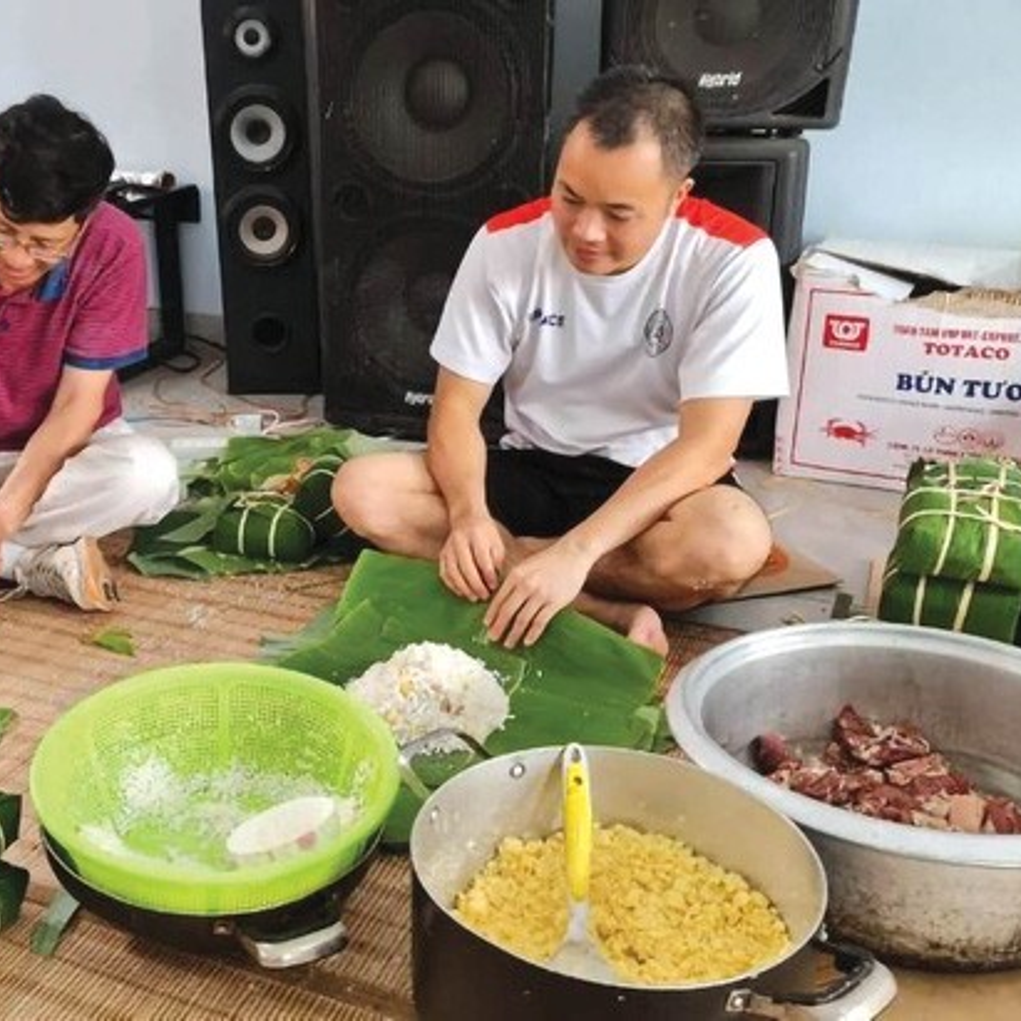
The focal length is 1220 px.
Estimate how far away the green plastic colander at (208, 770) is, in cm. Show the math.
Endpoints: (29, 788), (399, 788)
Actual span ≈ 36.6 cm
Span in the image = 399 - 29 = 370 px
Distance from the camera = focal length · actual span / span in the image = 1220 · 36.6 / 370 = 120.7 cm
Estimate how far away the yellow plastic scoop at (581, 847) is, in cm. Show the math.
Endpoints: (567, 745), (600, 981)
Actual span ≈ 19.2 cm
Span in the image = √((600 - 567)² + (981 - 745)²) = 238 px
Distance from the camera = focal length · actual span / span in the image = 1220 · 19.2 / 238 = 98.4 cm
